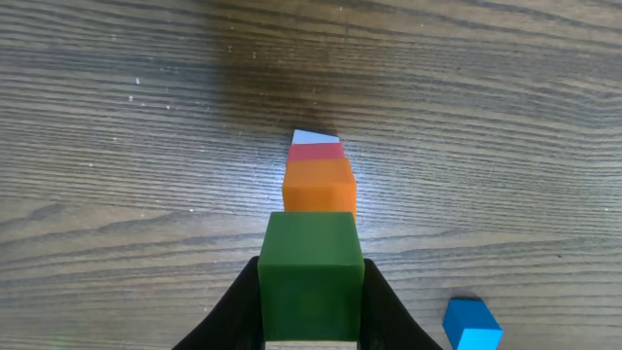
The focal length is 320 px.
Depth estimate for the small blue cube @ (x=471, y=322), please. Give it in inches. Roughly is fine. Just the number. 8
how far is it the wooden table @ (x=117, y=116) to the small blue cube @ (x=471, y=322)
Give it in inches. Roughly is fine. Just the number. 10
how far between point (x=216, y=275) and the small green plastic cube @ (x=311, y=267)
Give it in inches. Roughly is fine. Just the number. 6
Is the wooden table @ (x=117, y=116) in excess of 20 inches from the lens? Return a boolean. False
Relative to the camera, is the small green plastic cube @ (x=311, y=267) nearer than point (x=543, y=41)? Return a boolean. True
